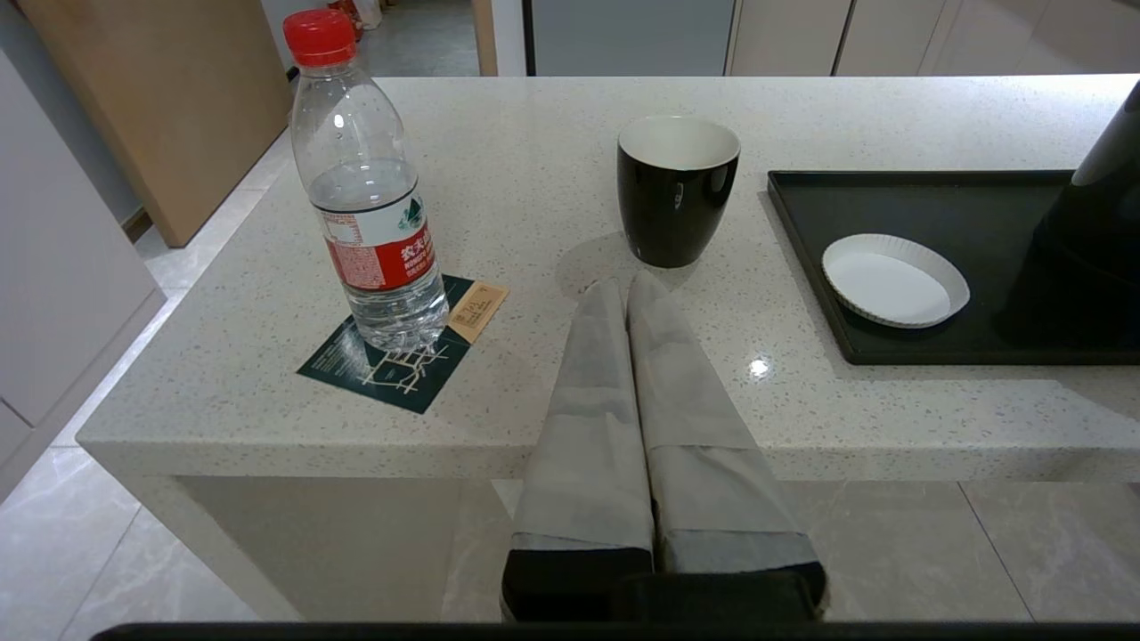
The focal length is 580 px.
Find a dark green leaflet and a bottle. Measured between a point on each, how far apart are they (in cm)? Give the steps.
Dark green leaflet: pixel (392, 369), depth ≈ 39.7 cm
Bottle: pixel (370, 195), depth ≈ 32.1 cm
Offset in the image plane ≈ 10.3 cm
Depth offset = 39.7 - 32.1 = 7.6 cm
Straight-line distance = √(offset in the image plane² + depth offset²) = √(10.3² + 7.6²) = 12.8 cm
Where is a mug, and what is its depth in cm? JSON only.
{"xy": [677, 190], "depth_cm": 41.6}
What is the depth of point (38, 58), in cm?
160.4
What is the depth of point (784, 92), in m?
0.764
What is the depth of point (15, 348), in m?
1.360
